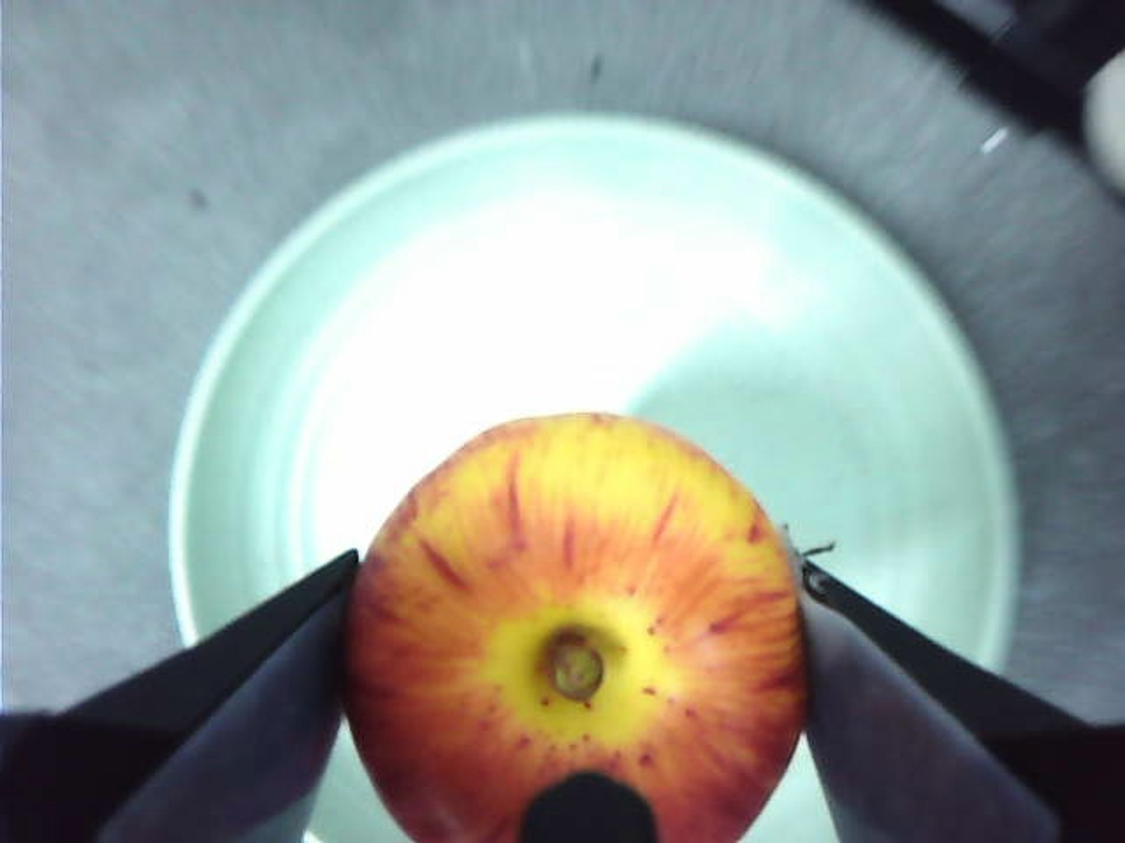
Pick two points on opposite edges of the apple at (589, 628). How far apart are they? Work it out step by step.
True span ≈ 6.1 cm
Endpoints: (348, 628), (798, 628)
Apparent span = 798 − 348 = 450 px
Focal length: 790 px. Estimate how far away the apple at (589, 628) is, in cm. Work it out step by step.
Distance from the camera = focal length × true span ÷ apparent span = 790 × 6.1 ÷ 450 = 10.7 cm
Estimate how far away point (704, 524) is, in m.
0.106
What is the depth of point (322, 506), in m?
0.214
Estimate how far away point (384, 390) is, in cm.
21.6
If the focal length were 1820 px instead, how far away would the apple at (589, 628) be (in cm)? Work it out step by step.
Distance from the camera = focal length × true span ÷ apparent span = 1820 × 6.1 ÷ 450 = 24.7 cm
